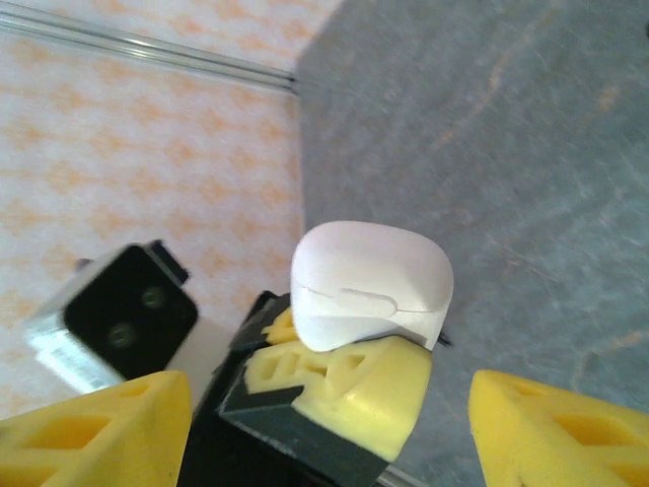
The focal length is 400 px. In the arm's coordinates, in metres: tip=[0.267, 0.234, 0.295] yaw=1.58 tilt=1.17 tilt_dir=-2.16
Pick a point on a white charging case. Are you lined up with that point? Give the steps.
White charging case: at (366, 279)
Going straight down, the gripper lands at: (383, 381)
Error right in the image ≈ -0.003 m
Error up in the image ≈ 0.025 m
Image right, in the arm's axes = (cos(yaw), sin(yaw)) = (cos(1.58), sin(1.58)) = (-0.009, 1.000)
Image up, in the arm's axes = (-sin(yaw), cos(yaw)) = (-1.000, -0.009)
Move = error right · image right + error up · image up = -0.003 · (-0.009, 1.000) + 0.025 · (-1.000, -0.009) = (-0.025, -0.003) m
New position = tip + move = (0.267, 0.234) + (-0.025, -0.003) = (0.242, 0.231) m
Distance to move = √((-0.025)² + (-0.003)²) = 0.025 m
Lined up (within 0.02 m)? 0.025 ≥ 0.02, so no
